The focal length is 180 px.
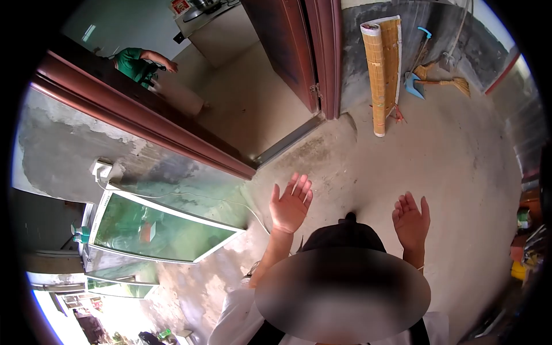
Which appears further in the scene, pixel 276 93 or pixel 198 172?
pixel 276 93

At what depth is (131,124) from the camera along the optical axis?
43.3 cm

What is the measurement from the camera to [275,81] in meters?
1.53

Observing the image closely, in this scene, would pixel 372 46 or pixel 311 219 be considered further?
pixel 311 219

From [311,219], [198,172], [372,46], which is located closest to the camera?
[372,46]

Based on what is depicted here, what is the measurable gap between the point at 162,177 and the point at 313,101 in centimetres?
121.9

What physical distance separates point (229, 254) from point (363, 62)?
75.90 inches

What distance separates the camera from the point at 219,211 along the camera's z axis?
1.63 metres

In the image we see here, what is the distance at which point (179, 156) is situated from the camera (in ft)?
2.50

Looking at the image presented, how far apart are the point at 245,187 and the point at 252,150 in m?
0.33

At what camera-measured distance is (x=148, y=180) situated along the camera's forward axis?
2.440 ft

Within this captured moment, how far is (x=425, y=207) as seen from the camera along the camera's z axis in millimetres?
311

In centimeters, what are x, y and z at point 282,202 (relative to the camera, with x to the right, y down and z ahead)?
(-0.2, 4.8, 44.6)

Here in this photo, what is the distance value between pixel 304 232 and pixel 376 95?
1.24 m

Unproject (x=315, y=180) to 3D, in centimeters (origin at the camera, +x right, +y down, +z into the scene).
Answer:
(27.4, -2.5, 150.1)

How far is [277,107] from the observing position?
1.55 m

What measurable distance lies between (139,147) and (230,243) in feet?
4.08

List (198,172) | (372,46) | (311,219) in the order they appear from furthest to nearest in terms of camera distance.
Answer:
(311,219) > (198,172) > (372,46)

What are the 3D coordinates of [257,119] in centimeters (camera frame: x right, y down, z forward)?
(-24.4, -60.8, 161.0)

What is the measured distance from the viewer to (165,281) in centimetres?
174.3

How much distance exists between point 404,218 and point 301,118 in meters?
1.29

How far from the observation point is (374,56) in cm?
66.4
